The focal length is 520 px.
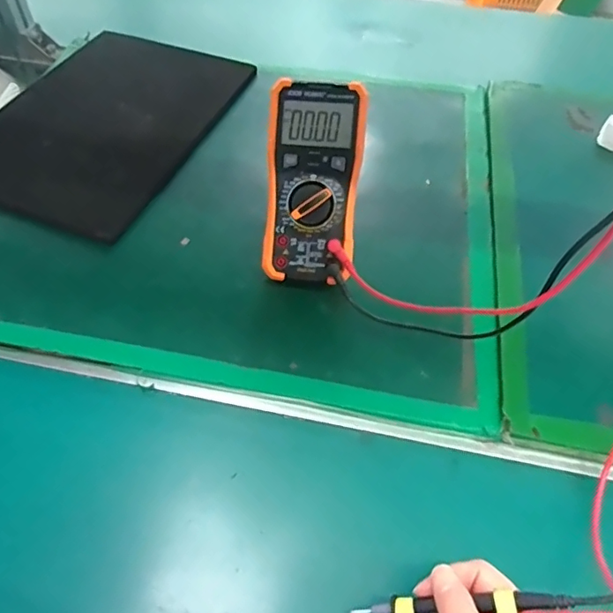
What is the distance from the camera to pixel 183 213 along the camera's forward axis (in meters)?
0.534

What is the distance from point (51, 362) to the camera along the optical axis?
44.7 centimetres

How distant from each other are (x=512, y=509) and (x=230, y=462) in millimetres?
220

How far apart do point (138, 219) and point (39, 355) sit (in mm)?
167

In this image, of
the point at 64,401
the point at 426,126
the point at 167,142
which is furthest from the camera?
the point at 426,126

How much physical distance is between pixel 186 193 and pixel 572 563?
18.61 inches

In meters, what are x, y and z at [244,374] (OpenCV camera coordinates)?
(-0.052, 0.055, 0.433)

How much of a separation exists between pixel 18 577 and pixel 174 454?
0.135 metres

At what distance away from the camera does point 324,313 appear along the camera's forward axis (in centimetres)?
46.5

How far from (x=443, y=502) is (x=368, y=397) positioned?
0.094 meters

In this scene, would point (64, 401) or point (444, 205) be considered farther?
point (444, 205)

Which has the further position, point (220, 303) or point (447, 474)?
point (220, 303)

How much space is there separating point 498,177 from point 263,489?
1.349 feet

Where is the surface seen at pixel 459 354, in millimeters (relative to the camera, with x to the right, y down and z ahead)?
(131, 40, 452)

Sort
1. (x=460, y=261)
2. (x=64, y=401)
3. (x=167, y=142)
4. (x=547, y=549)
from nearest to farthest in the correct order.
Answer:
(x=547, y=549) < (x=64, y=401) < (x=460, y=261) < (x=167, y=142)

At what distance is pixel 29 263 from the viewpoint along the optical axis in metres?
0.500

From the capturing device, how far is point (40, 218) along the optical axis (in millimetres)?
531

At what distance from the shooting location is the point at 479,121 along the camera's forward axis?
0.633m

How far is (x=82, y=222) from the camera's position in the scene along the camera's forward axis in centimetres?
51.4

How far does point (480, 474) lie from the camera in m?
0.416

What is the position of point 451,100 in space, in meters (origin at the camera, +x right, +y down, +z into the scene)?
(0.186, -0.265, 0.654)

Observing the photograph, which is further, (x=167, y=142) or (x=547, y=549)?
(x=167, y=142)

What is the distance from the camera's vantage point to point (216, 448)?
0.435 metres
